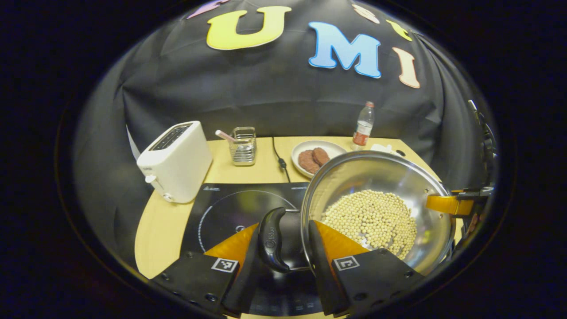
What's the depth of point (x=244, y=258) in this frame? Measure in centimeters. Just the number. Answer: 7.7
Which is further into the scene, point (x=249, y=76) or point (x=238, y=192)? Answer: point (x=249, y=76)
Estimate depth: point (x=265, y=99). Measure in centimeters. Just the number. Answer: 51.3
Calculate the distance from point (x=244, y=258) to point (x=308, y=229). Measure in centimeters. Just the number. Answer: 7.2
